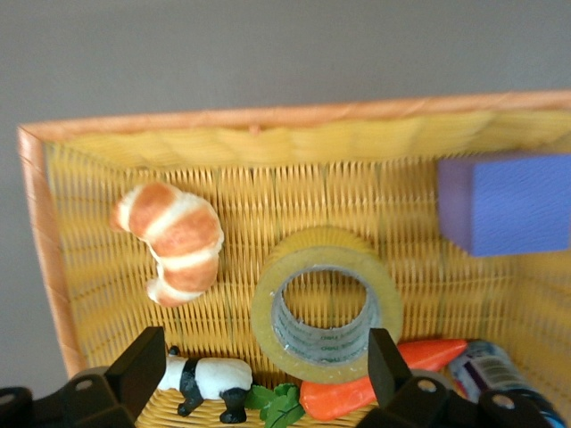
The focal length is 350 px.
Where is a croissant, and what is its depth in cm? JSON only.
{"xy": [177, 223], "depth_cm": 25.1}
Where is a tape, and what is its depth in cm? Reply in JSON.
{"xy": [322, 356], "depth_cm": 27.4}
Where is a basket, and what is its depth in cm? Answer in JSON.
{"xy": [351, 167], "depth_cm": 28.0}
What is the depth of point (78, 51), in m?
0.282
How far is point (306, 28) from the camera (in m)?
0.266
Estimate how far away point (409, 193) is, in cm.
28.0
